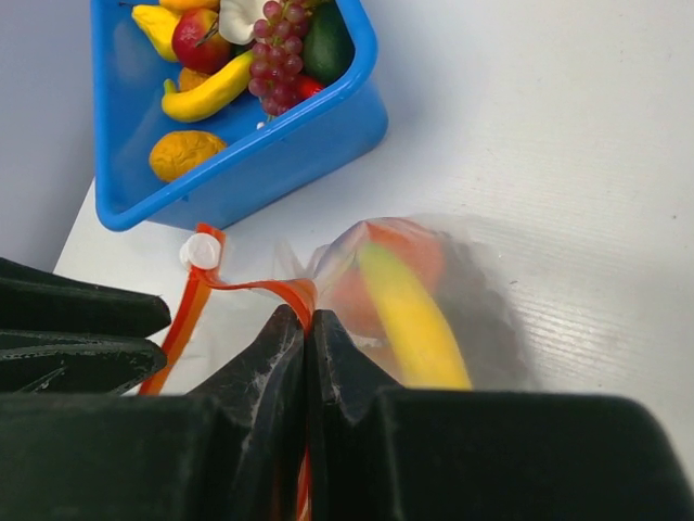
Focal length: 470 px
depth margin point (35,100) over point (528,368) - 26 centimeters.
farther object (point (36,131) | point (563,105)) - Point (36,131).
point (245,118) depth value - 55 centimeters.
point (496,138) camera depth - 42 centimeters.
depth reading for point (26,255) - 67 centimeters.
estimated 3D distance, point (496,138) to point (528,368) - 20 centimeters.
point-to-point distance point (245,118)–point (563,105) - 34 centimeters.
